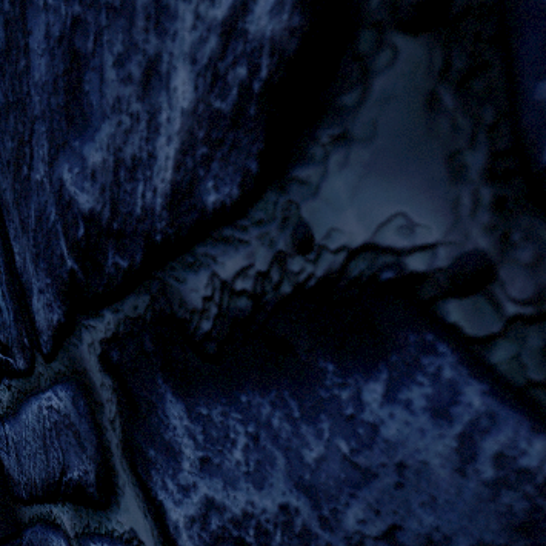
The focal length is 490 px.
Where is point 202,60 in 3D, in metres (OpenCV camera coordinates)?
(-0.06, -0.18, 0.46)

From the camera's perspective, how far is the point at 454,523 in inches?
12.7

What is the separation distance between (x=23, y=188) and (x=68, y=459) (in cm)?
48

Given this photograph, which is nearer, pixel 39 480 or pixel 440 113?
pixel 440 113

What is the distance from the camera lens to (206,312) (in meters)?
0.51

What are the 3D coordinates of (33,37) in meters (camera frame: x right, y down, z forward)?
(-0.30, -0.29, 0.70)

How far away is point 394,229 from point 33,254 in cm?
68

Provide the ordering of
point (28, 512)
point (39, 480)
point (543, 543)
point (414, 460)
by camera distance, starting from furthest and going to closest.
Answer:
point (28, 512), point (39, 480), point (414, 460), point (543, 543)

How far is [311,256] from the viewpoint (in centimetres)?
39

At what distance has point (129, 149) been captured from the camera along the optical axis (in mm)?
568

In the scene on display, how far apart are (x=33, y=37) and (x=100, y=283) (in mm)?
321

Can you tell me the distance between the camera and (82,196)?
2.20 feet

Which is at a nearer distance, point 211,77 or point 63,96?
point 211,77

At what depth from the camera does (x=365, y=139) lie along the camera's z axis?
0.35 m

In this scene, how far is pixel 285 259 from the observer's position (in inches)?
16.3

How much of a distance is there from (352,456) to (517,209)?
0.22 m

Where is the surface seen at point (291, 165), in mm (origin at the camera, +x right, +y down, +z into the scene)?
(16, -80, 398)

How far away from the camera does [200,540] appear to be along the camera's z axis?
1.92 ft

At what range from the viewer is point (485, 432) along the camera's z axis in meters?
0.31

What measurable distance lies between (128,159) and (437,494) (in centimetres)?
46

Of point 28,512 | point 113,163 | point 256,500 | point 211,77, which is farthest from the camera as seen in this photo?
point 28,512

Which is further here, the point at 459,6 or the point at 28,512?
the point at 28,512
